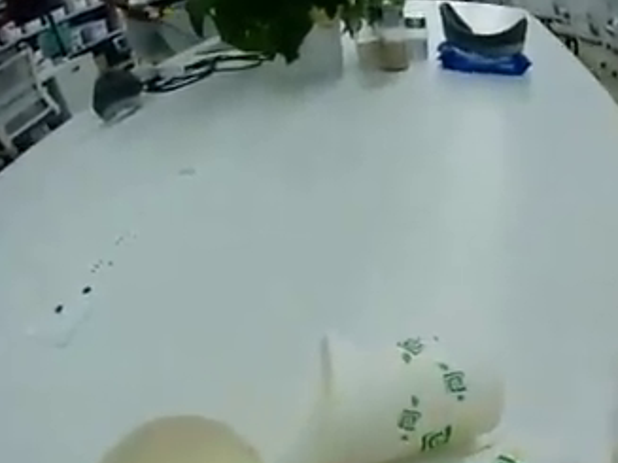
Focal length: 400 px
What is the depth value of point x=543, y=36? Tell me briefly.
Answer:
It's about 36.9 inches away.
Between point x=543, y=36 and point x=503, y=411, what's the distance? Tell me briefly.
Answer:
About 46.0 inches.
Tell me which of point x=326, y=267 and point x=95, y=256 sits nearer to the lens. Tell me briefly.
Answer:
Point x=326, y=267.
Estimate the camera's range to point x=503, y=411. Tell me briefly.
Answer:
Roughly 7.8 inches from the viewpoint.
